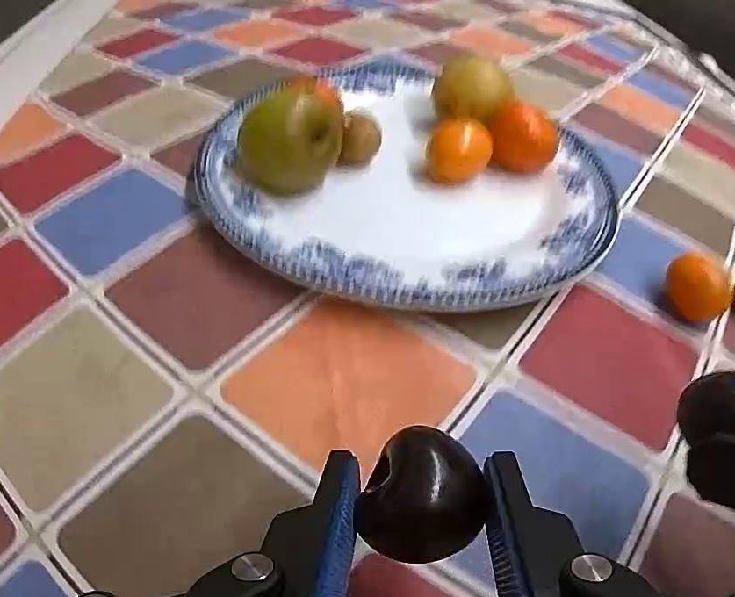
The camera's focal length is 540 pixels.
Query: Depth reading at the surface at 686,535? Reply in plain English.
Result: The camera sees the surface at 686,535 at a depth of 14.8 centimetres.
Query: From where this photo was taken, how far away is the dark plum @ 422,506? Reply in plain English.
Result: The camera is separated from the dark plum @ 422,506 by 10.5 centimetres.
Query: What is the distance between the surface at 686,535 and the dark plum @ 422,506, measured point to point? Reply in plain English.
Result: The vector from the surface at 686,535 to the dark plum @ 422,506 has a length of 11.2 centimetres.
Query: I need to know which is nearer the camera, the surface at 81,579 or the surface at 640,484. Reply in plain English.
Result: Weighing the surface at 81,579 against the surface at 640,484 for camera distance, the nearer is the surface at 81,579.
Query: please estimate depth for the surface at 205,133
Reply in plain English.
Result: The camera is separated from the surface at 205,133 by 29.6 centimetres.
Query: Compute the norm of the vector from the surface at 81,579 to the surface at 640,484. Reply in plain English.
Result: The surface at 81,579 and the surface at 640,484 sit about 18.5 centimetres from each other.
